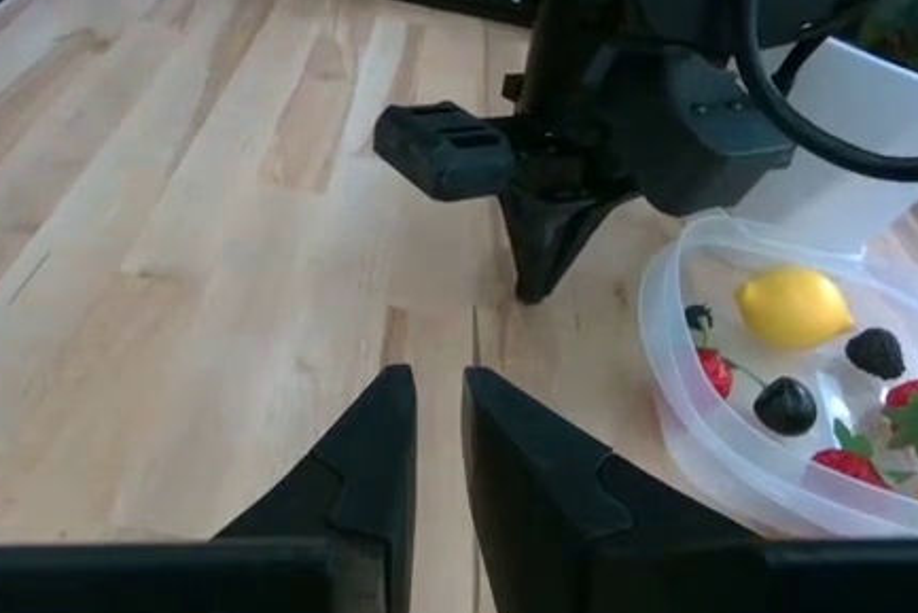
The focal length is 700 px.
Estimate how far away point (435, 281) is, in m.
0.365
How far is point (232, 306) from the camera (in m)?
0.327
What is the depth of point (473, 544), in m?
0.260
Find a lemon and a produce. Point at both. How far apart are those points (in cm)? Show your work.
Lemon: at (789, 300), depth ≈ 35.2 cm
Produce: at (874, 346), depth ≈ 35.7 cm
Gap in the image plane ≈ 5.3 cm
Depth gap = 35.7 - 35.2 = 0.5 cm
Total distance = √(gap in the image plane² + depth gap²) = √(5.3² + 0.5²) = 5.3 cm
